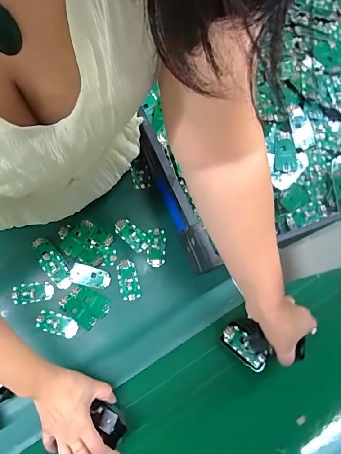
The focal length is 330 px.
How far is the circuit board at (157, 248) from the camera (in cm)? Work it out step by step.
Endpoints: (158, 228), (154, 268)
Real size ≈ 6.7 cm
Apparent size = √((158 - 154)² + (268 - 228)²) = 40 px
Distance from the camera = focal length × real size / apparent size = 330 × 6.7 / 40 = 55.3 cm
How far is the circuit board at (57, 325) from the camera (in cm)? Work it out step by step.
Endpoints: (36, 317), (78, 331)
Real size ≈ 6.7 cm
Apparent size = √((78 - 36)² + (331 - 317)²) = 44 px
Distance from the camera = focal length × real size / apparent size = 330 × 6.7 / 44 = 50.2 cm
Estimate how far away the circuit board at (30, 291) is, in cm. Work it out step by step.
Endpoints: (11, 296), (54, 289)
Real size ≈ 6.9 cm
Apparent size = √((54 - 11)² + (296 - 289)²) = 44 px
Distance from the camera = focal length × real size / apparent size = 330 × 6.9 / 44 = 51.8 cm
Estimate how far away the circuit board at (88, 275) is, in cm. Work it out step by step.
Endpoints: (70, 271), (110, 281)
Real size ≈ 6.7 cm
Apparent size = √((110 - 70)² + (281 - 271)²) = 41 px
Distance from the camera = focal length × real size / apparent size = 330 × 6.7 / 41 = 53.9 cm
